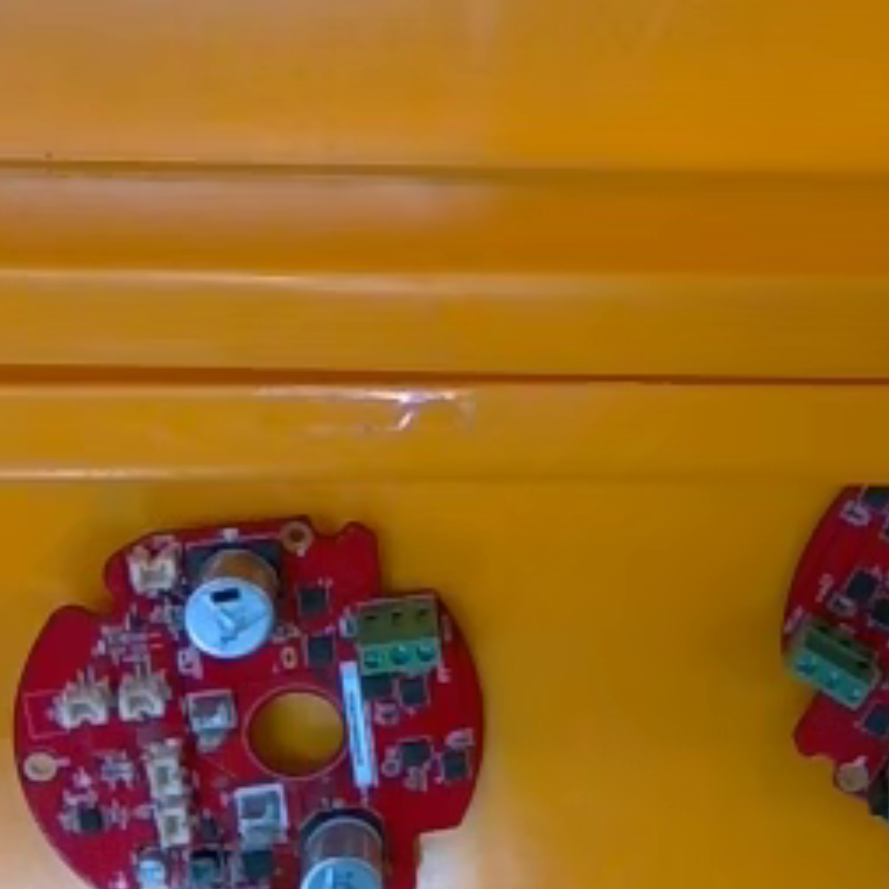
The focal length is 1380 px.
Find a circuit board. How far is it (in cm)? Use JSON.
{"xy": [169, 733], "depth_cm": 27.5}
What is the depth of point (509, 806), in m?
0.293
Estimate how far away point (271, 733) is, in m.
0.282
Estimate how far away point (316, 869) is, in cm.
27.7
